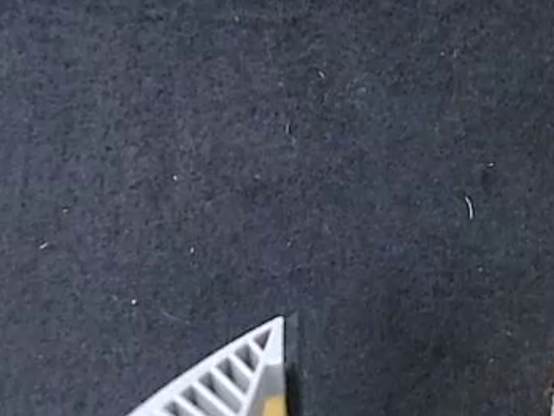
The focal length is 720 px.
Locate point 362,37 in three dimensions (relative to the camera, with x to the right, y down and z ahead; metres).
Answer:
(0.021, -0.042, 0.176)

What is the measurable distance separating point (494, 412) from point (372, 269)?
0.039 metres

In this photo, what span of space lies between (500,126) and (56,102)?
0.355ft

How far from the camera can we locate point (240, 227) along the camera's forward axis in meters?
0.165

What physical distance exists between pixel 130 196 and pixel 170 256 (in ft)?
0.060

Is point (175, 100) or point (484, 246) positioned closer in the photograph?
point (484, 246)

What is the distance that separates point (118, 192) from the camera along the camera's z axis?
0.173m

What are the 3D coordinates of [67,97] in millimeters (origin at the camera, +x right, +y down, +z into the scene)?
(-51, -27, 185)

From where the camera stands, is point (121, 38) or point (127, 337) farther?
point (121, 38)

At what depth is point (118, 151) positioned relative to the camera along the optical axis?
0.581ft

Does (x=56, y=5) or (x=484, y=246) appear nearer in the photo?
(x=484, y=246)

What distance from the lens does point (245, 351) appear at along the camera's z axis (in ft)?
0.393

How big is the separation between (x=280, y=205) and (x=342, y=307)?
2.8 cm

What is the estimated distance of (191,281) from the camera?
0.534 ft

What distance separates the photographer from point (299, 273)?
15.9 cm

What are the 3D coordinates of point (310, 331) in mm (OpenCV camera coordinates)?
(7, 27, 154)

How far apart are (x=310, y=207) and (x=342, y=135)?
0.062ft

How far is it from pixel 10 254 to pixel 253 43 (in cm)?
7.6

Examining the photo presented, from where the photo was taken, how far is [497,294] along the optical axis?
150mm

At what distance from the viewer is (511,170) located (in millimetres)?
158

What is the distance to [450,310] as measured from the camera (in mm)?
150
